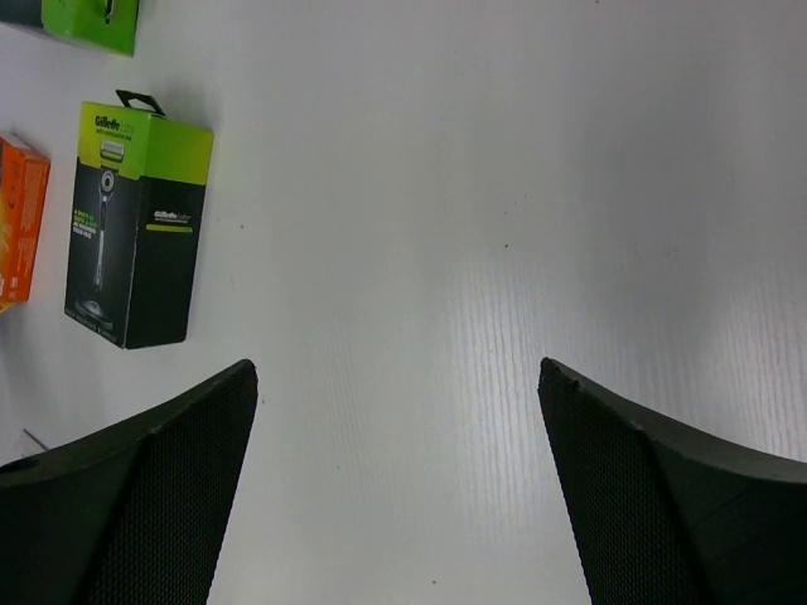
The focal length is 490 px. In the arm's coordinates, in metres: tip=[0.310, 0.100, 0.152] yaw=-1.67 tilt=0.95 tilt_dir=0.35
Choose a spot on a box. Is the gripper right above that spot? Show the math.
Box: pixel (144, 163)
Going straight down, the gripper lands at: (533, 331)
Gap right in the picture: about -0.267 m
Gap up in the picture: about 0.117 m
Picture right, in the arm's axes = (cos(yaw), sin(yaw)) = (cos(-1.67), sin(-1.67)) = (-0.099, -0.995)
Picture up, in the arm's axes = (-sin(yaw), cos(yaw)) = (0.995, -0.099)
Move = gap right * picture right + gap up * picture up = -0.267 * (-0.099, -0.995) + 0.117 * (0.995, -0.099) = (0.143, 0.254) m
Target = tip + move = (0.310, 0.100) + (0.143, 0.254) = (0.453, 0.354) m
Distance to move = sqrt(0.143^2 + 0.254^2) = 0.291 m
Lined up (within 0.02 m)? 0.291 >= 0.02, so no
